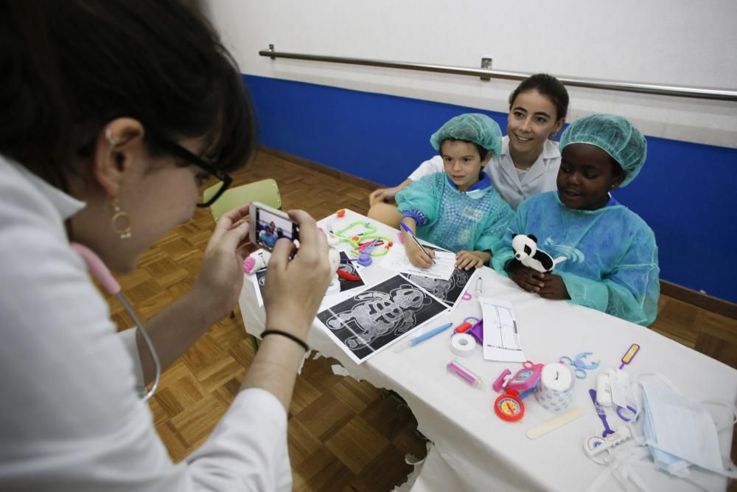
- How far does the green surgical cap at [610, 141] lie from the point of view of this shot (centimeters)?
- 113.5 cm
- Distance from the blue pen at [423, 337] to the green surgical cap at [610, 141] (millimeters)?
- 710 mm
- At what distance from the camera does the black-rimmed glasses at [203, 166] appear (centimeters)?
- 58.8 cm
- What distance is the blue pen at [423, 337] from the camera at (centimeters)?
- 97.8 cm
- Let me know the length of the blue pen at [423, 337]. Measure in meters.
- 0.142 m
